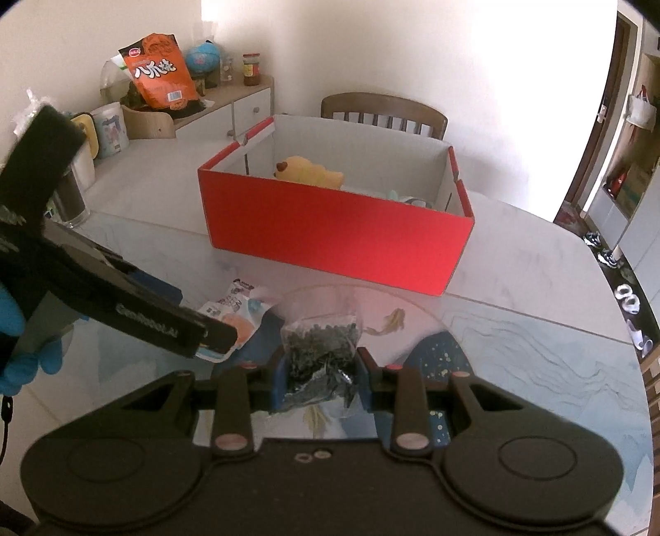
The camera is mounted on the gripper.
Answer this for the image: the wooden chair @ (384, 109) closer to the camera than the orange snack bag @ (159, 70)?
No.
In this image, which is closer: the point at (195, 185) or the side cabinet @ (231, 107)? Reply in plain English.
Comparing how far the point at (195, 185) and the side cabinet @ (231, 107) are from the camera, the nearer is the point at (195, 185).
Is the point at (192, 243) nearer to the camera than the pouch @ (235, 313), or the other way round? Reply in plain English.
In the comparison between the pouch @ (235, 313) and the point at (192, 243), the closer to the camera is the pouch @ (235, 313).
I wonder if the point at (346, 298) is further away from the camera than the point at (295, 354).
Yes.
